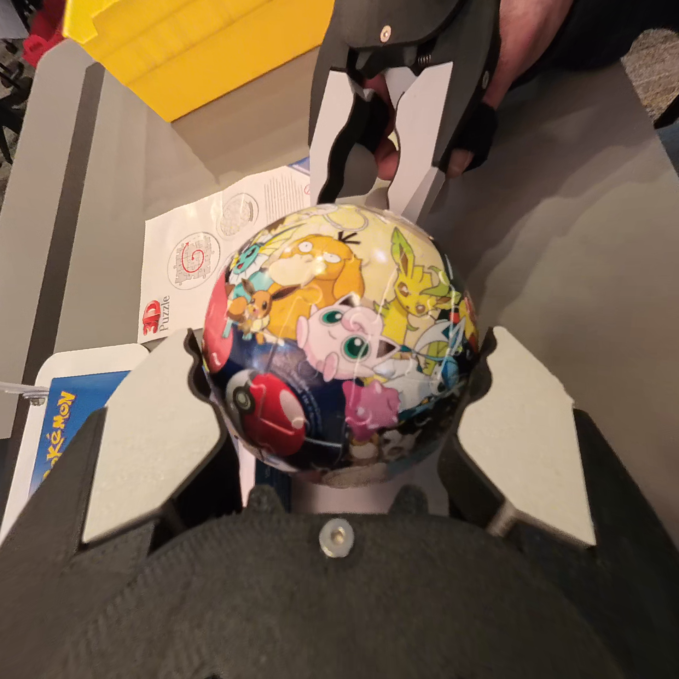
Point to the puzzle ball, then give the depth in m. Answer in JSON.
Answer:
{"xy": [340, 338], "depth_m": 0.085}

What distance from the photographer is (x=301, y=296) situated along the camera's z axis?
0.088m

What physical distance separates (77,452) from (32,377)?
393 millimetres

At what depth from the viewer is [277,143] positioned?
29.4 centimetres

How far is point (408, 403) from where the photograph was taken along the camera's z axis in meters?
0.090

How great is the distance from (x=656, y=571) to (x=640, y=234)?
0.706ft

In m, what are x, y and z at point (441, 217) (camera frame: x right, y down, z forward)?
(0.080, -0.095, 0.222)

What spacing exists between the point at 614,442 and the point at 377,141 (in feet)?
0.770

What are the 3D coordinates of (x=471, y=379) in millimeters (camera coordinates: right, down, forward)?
(46, 14, 100)

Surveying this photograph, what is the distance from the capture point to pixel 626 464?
15.6cm

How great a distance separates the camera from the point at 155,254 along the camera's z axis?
12.29 inches

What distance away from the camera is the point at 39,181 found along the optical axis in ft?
1.399

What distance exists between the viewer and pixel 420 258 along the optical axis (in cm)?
9.8

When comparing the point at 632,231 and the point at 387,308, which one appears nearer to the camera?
the point at 387,308

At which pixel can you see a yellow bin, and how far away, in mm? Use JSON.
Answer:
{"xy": [191, 55], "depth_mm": 292}

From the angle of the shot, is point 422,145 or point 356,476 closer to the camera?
point 356,476

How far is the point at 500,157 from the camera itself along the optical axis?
21.8cm

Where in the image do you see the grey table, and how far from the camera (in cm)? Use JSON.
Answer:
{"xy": [569, 257], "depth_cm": 18.8}

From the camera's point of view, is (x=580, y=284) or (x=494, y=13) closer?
(x=494, y=13)

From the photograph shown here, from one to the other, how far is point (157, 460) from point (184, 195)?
34.2 cm
